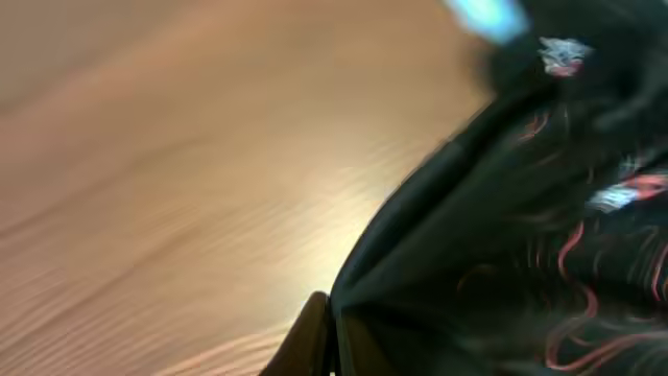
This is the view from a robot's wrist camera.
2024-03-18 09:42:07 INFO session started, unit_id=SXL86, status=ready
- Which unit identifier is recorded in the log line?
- The recorded unit identifier is SXL86.
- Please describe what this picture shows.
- The picture is a blurry close-up of a dark, patterned piece of fabric held up by the tip of a gripper above a brown, wood-like surface.
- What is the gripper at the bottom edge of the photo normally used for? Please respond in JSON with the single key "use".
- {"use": "grasping and holding objects"}
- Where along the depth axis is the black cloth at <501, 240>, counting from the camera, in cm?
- 29.0 cm
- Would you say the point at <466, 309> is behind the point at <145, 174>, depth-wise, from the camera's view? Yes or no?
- no
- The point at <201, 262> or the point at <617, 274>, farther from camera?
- the point at <201, 262>
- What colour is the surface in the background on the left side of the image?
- The surface is brown.
